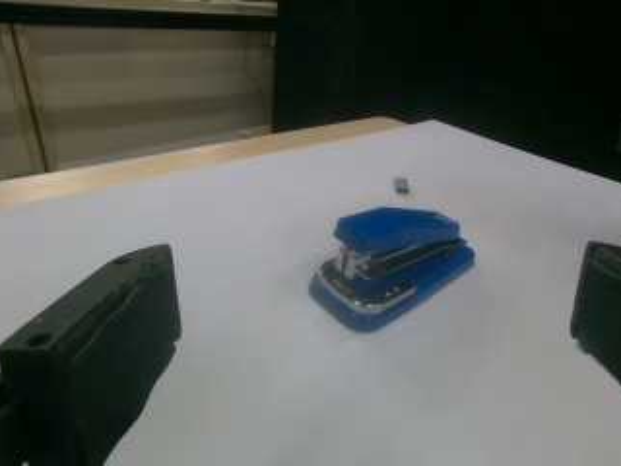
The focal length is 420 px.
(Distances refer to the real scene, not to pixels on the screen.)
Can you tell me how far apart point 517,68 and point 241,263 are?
838mm

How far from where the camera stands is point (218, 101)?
5.674 ft

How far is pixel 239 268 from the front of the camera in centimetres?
29.1

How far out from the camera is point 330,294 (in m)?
0.260

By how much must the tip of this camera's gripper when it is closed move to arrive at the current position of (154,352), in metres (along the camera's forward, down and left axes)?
(-0.032, 0.016, 0.045)

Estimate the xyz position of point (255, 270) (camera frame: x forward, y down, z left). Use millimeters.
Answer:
(290, 26, 37)

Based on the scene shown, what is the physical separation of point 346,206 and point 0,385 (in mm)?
340

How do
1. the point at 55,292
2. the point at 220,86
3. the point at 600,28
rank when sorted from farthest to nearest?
1. the point at 220,86
2. the point at 600,28
3. the point at 55,292

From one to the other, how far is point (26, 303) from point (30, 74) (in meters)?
1.288

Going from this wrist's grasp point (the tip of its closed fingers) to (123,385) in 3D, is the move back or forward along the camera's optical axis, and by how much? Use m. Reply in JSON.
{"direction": "back", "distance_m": 0.042}

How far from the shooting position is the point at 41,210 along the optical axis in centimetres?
32.9

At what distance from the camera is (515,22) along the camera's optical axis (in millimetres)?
852

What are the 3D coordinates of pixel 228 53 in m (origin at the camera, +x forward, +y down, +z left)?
(1.670, -0.709, 0.323)

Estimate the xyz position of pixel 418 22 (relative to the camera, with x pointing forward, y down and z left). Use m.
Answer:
(1.026, -0.523, -0.269)

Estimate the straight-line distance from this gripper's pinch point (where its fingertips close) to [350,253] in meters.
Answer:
0.135

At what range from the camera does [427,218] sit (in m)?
0.287

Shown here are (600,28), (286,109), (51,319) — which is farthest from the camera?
(286,109)

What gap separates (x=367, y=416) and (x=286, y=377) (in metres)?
0.045

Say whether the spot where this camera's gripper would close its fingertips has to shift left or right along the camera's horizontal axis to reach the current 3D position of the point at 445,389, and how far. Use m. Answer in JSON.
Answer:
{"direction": "right", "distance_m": 0.055}

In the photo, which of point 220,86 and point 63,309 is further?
point 220,86

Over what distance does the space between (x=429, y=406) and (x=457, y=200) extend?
0.868ft

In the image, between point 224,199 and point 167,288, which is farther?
point 224,199

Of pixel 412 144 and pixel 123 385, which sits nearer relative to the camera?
pixel 123 385

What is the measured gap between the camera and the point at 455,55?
0.972m

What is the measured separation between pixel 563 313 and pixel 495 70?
2.574 ft

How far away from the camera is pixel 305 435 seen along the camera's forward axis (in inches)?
7.44

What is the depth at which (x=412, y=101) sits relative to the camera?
3.594 ft
